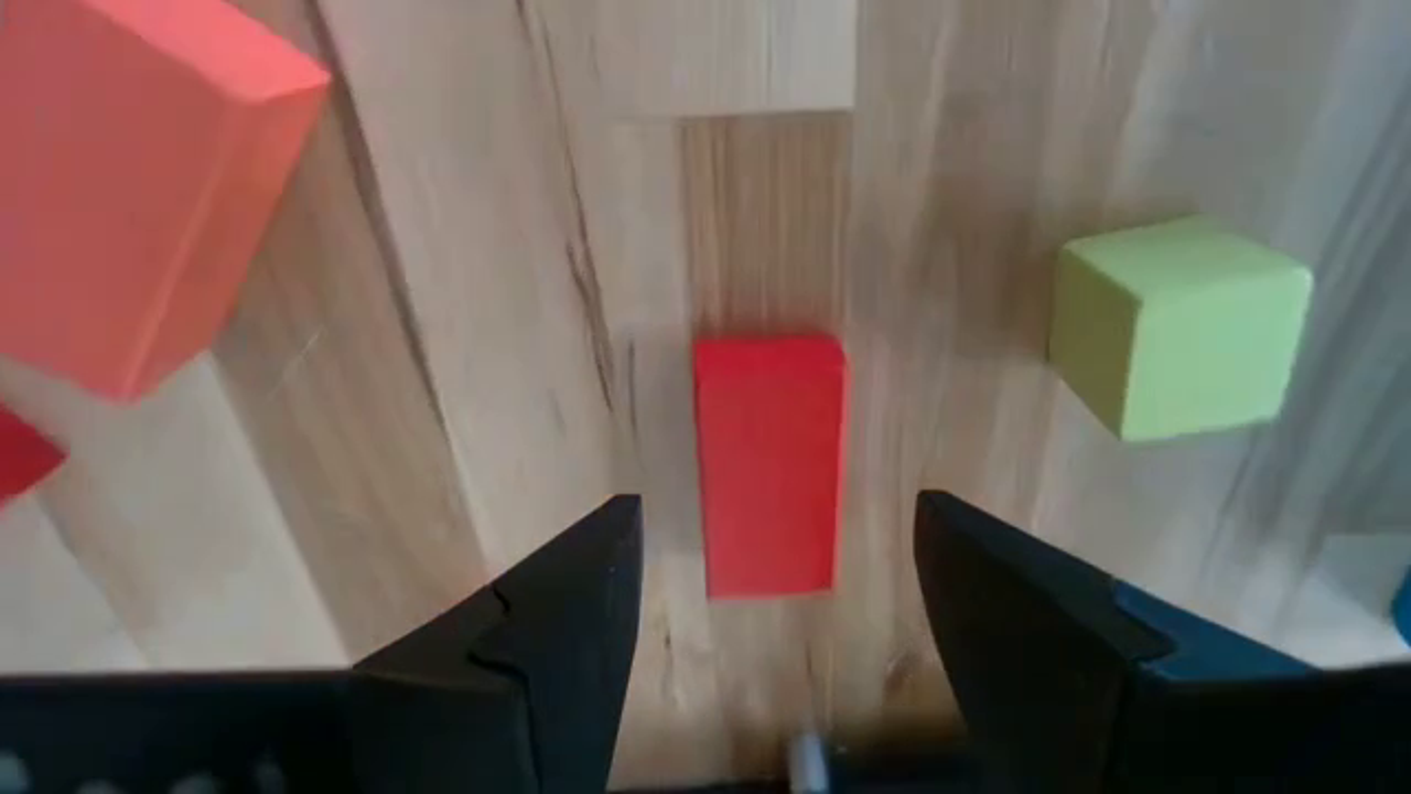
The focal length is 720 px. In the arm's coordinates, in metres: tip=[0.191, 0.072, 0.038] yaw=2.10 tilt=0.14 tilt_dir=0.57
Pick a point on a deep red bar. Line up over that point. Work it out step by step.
Deep red bar: at (770, 464)
Where the gripper would land: (771, 397)
Error right in the image ≈ 0.001 m
Error up in the image ≈ -0.017 m
Image right, in the arm's axes = (cos(yaw), sin(yaw)) = (cos(2.10), sin(2.10)) = (-0.505, 0.863)
Image up, in the arm's axes = (-sin(yaw), cos(yaw)) = (-0.863, -0.505)
Move = error right × image right + error up × image up = 0.001 × (-0.505, 0.863) + (-0.017) × (-0.863, -0.505) = (0.014, 0.009) m
New position = tip + move = (0.191, 0.072) + (0.014, 0.009) = (0.205, 0.081) m
Length of the move = √(0.014² + 0.009²) = 0.017 m
Lined up already (within 0.02 m)? 0.017 < 0.02, so yes
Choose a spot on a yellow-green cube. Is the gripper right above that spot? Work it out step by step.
Yellow-green cube: at (1178, 327)
Where the gripper would land: (771, 397)
Error right in the image ≈ 0.067 m
Error up in the image ≈ 0.022 m
Image right, in the arm's axes = (cos(yaw), sin(yaw)) = (cos(2.10), sin(2.10)) = (-0.505, 0.863)
Image up, in the arm's axes = (-sin(yaw), cos(yaw)) = (-0.863, -0.505)
Move = error right × image right + error up × image up = 0.067 × (-0.505, 0.863) + 0.022 × (-0.863, -0.505) = (-0.053, 0.047) m
New position = tip + move = (0.191, 0.072) + (-0.053, 0.047) = (0.138, 0.119) m
Length of the move = √((-0.053)² + 0.047²) = 0.071 m
Lined up (within 0.02 m)? 0.071 ≥ 0.02, so no
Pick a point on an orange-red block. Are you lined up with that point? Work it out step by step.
Orange-red block: at (133, 179)
Where the gripper would land: (771, 397)
Error right in the image ≈ -0.095 m
Error up in the image ≈ 0.047 m
Image right, in the arm's axes = (cos(yaw), sin(yaw)) = (cos(2.10), sin(2.10)) = (-0.505, 0.863)
Image up, in the arm's axes = (-sin(yaw), cos(yaw)) = (-0.863, -0.505)
Move = error right × image right + error up × image up = -0.095 × (-0.505, 0.863) + 0.047 × (-0.863, -0.505) = (0.007, -0.106) m
New position = tip + move = (0.191, 0.072) + (0.007, -0.106) = (0.198, -0.034) m
Length of the move = √(0.007² + (-0.106)²) = 0.106 m
Lined up (within 0.02 m)? 0.106 ≥ 0.02, so no
